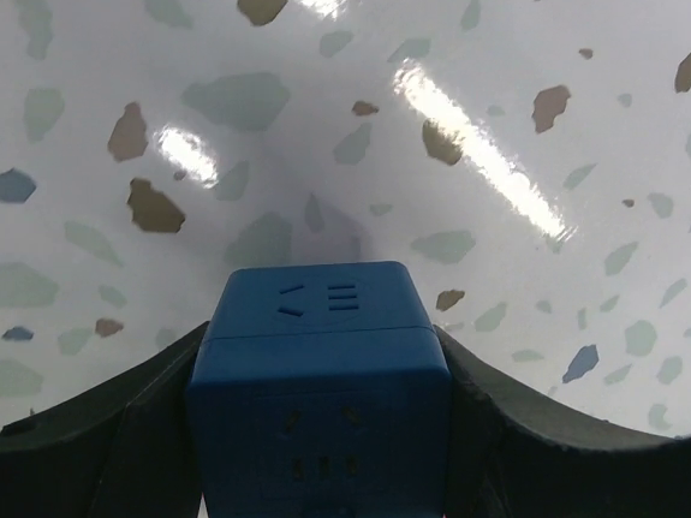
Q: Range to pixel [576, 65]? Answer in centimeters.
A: 16 cm
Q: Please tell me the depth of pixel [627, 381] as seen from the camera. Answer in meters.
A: 0.22 m
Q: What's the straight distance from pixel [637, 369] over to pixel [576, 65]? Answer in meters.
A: 0.14 m
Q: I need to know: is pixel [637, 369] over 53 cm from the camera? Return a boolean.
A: False
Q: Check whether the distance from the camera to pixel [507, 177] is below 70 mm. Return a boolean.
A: False
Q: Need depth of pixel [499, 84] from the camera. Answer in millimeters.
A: 160 mm
